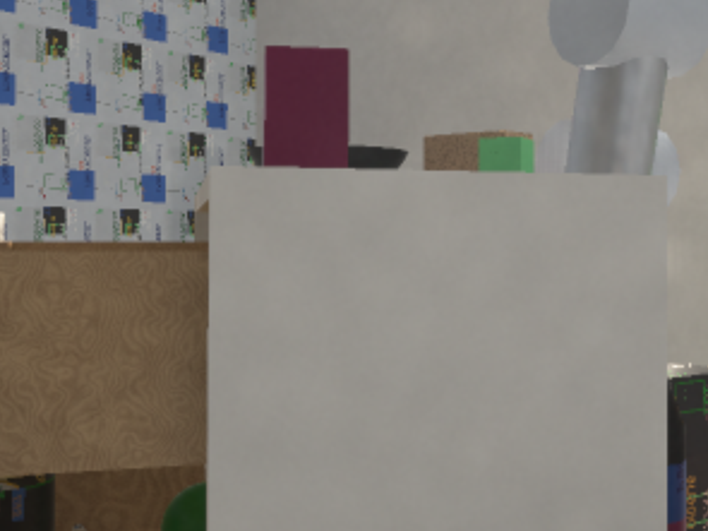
Which is farther from the spot the photo was taken from, the point at (x=373, y=481) or the cube near (x=507, y=154)? Answer: the cube near (x=507, y=154)
what depth is the point at (x=562, y=318) at Answer: Its depth is about 20.4 inches.
Looking at this photo, what's the depth of the block near (x=306, y=106)? Answer: About 21.4 inches.
Which has the lower depth value, the point at (x=644, y=500) or the point at (x=174, y=517)? Answer: The point at (x=644, y=500), it seems.
how far away is the point at (x=541, y=496) from the camera in this shot Answer: Depth: 20.4 inches.
What distance is there between the block near (x=306, y=106) and the cube near (x=507, y=154)? Answer: They're about 5.3 inches apart.
What's the as-the-crow-flies distance from the point at (x=373, y=481) to the point at (x=562, y=318)? Answer: Somewhere around 5.1 inches.
